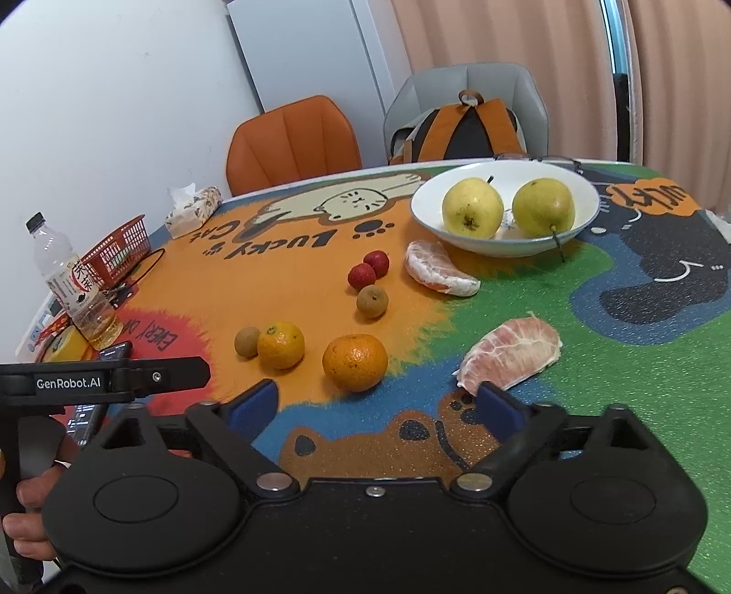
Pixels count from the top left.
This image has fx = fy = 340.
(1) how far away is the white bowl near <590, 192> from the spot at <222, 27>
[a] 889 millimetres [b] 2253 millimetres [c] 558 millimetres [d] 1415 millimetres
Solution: d
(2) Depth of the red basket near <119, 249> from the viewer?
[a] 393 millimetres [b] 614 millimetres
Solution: b
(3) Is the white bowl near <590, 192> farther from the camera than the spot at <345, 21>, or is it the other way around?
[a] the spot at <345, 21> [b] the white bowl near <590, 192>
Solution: a
